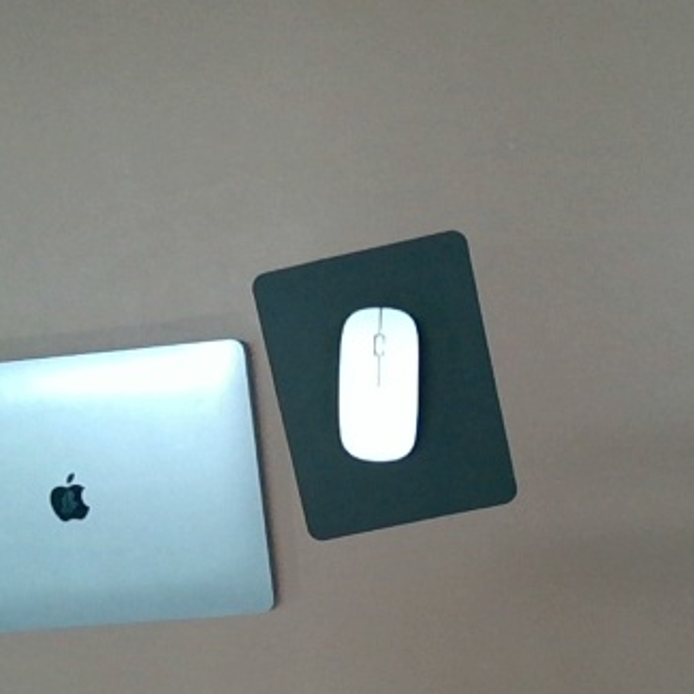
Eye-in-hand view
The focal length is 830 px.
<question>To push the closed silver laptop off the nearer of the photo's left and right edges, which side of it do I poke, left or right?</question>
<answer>right</answer>
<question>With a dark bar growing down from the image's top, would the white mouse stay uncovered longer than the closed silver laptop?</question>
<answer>no</answer>
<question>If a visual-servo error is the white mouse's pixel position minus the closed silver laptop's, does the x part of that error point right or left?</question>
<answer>right</answer>
